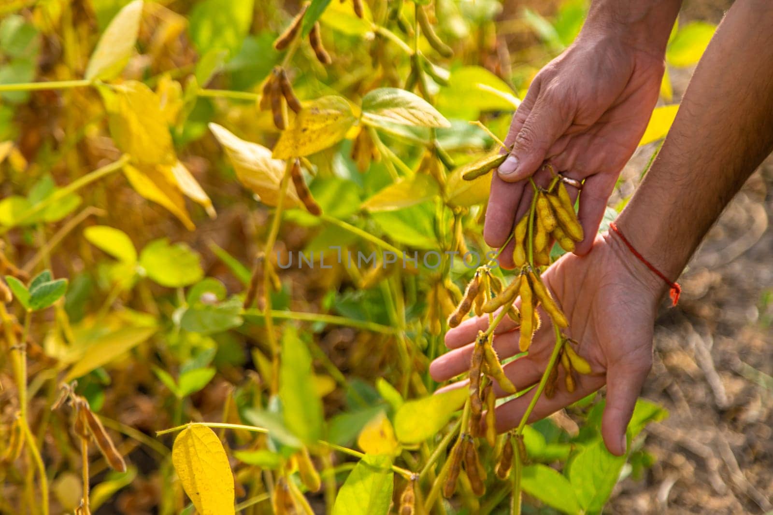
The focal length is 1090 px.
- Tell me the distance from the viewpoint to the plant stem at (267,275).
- 76.3 cm.
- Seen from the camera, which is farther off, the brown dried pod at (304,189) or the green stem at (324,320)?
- The green stem.
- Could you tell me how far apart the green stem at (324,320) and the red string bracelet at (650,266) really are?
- 26.7 cm.
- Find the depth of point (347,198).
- 83.6 cm.
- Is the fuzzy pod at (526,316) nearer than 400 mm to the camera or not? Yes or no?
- No.
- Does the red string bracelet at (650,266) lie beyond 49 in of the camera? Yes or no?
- No.
